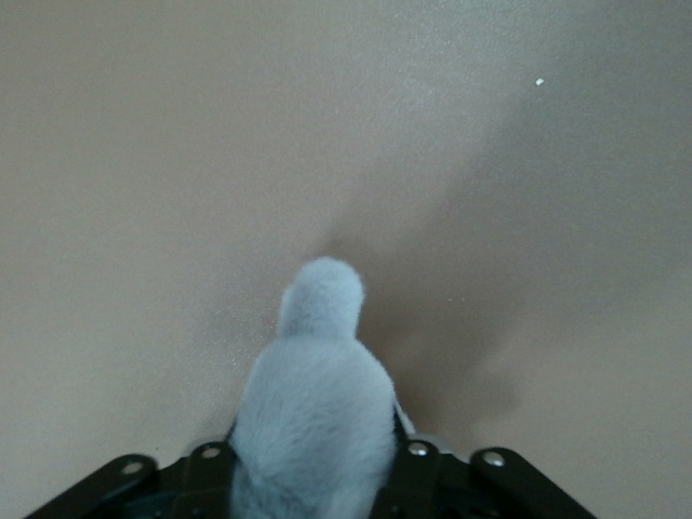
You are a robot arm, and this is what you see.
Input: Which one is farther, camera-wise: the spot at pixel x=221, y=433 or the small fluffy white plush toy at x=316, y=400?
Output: For the spot at pixel x=221, y=433 versus the small fluffy white plush toy at x=316, y=400, the deeper object is the spot at pixel x=221, y=433.
